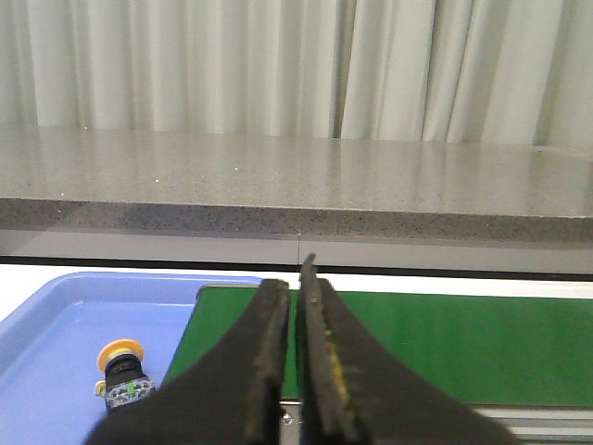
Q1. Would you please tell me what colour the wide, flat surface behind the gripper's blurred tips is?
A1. Dark green

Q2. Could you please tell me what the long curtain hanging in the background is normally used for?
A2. It is normally used to cover a window or screen off an area.

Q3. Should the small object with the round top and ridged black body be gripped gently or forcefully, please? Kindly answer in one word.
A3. Gently

Q4. From where the camera stands, is the surface at (105, 294) or the button at pixel (121, 372) closer? Reply in plain English.
A4. The button at pixel (121, 372) is nearer.

Q5. So which is further, the green conveyor belt at pixel (446, 342) or the blue tray at pixel (56, 324)? Reply in plain English.
A5. The blue tray is further away.

